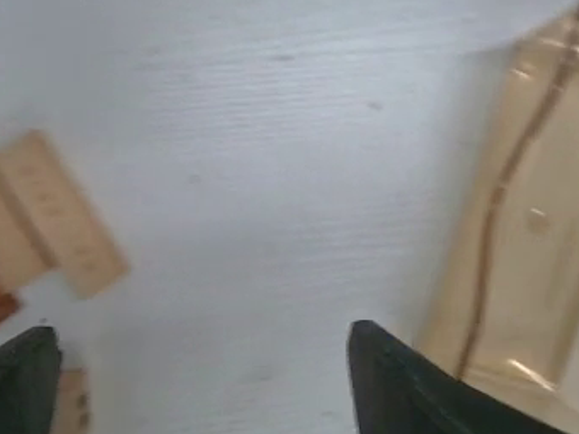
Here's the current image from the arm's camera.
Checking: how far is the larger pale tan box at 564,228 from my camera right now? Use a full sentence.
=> The range from the camera to the larger pale tan box at 564,228 is 32.1 cm.
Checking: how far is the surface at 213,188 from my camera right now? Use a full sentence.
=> The range from the camera to the surface at 213,188 is 30.4 cm.
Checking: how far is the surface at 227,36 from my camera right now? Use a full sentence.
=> The range from the camera to the surface at 227,36 is 30.0 cm.
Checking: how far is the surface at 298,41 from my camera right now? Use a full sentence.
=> The range from the camera to the surface at 298,41 is 30.3 cm.
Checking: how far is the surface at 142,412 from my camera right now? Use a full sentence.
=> The range from the camera to the surface at 142,412 is 30.8 cm.
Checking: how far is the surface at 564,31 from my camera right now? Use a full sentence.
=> The range from the camera to the surface at 564,31 is 31.5 cm.
